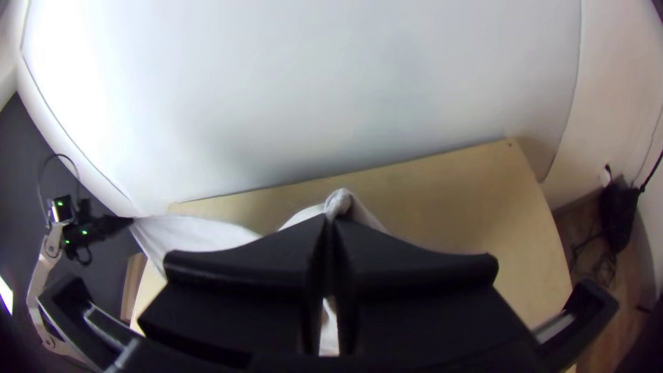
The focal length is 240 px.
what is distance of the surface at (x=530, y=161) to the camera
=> 54.9 cm
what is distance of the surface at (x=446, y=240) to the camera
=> 36.8 cm
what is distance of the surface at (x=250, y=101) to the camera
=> 47.7 cm
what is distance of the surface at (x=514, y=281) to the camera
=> 25.9 cm
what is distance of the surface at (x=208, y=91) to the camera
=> 45.8 cm
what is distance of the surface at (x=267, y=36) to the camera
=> 37.5 cm
